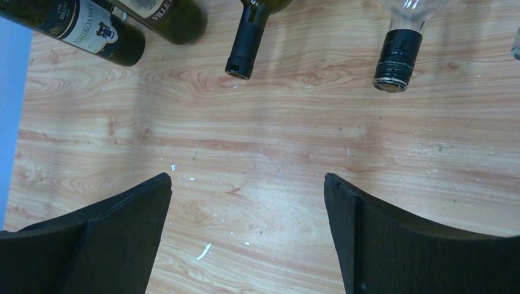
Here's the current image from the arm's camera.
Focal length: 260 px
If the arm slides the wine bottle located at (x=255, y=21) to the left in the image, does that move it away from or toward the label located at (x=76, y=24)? toward
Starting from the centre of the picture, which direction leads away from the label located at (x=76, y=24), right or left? right
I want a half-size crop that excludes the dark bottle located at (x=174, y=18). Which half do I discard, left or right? left
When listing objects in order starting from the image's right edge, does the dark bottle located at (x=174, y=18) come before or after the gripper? after
